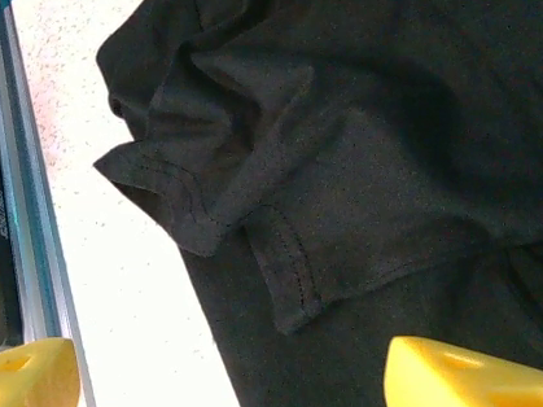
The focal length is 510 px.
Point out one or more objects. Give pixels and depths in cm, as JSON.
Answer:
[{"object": "rumpled short sleeve", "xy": [261, 156], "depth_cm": 22.0}]

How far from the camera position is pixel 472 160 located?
197 millimetres

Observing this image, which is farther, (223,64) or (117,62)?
(117,62)

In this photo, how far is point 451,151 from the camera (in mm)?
198

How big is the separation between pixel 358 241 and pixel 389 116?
0.051 m

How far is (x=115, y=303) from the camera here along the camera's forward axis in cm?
27.5

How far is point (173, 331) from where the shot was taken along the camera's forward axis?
25.1 centimetres

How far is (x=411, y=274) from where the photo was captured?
0.198 meters

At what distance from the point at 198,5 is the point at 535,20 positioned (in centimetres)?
16.9

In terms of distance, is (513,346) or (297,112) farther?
(297,112)

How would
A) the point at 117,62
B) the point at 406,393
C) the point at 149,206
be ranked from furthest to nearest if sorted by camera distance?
the point at 117,62 > the point at 149,206 > the point at 406,393

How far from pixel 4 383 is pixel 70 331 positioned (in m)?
0.233

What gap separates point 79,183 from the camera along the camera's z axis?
32.1 centimetres

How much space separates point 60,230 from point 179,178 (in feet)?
0.382

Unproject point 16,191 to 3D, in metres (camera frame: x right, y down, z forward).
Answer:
(-0.185, -0.009, 0.352)

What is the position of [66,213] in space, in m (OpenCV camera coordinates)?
(-0.133, 0.006, 0.319)

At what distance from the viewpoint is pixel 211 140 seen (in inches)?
9.51

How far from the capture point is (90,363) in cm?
27.2
